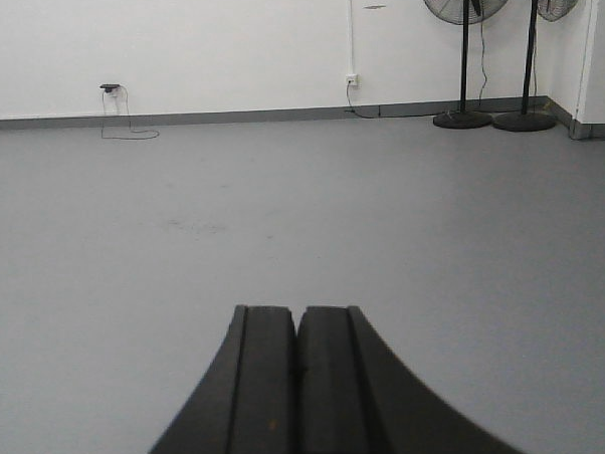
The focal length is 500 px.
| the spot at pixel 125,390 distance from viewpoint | 1388 millimeters. |
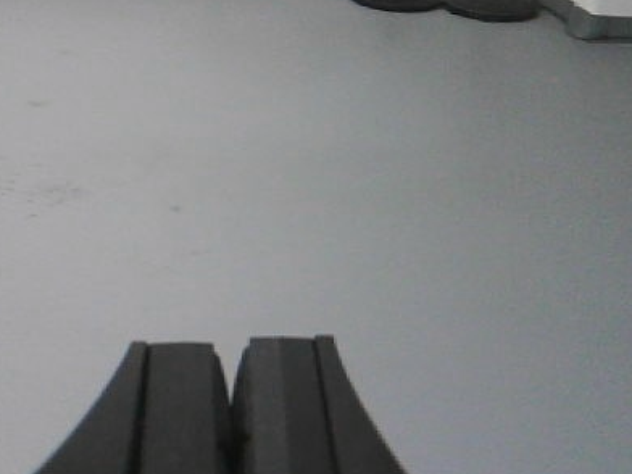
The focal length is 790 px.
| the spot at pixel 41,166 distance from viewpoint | 1952 millimeters. |
